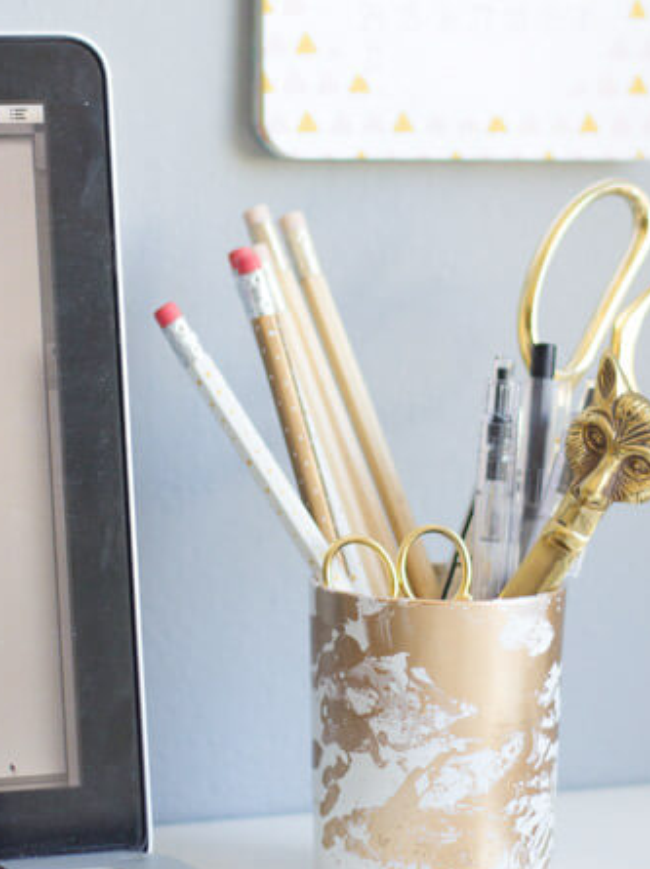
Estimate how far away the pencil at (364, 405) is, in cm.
105.2
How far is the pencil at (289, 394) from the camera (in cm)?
101.9
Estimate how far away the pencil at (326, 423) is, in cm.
104.5
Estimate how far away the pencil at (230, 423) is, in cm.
101.6
